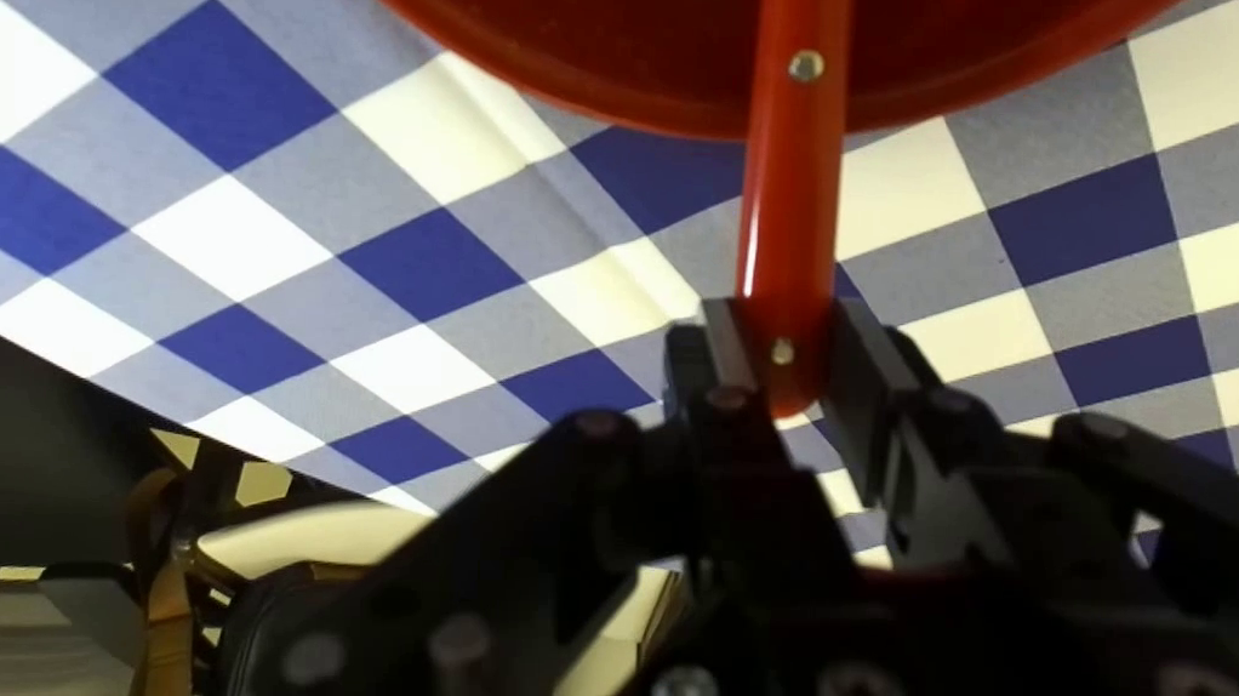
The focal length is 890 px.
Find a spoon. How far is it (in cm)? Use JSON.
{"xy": [795, 150], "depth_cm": 15.0}
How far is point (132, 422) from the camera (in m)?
1.03
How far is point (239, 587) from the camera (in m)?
0.89
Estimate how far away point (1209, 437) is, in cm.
35.9
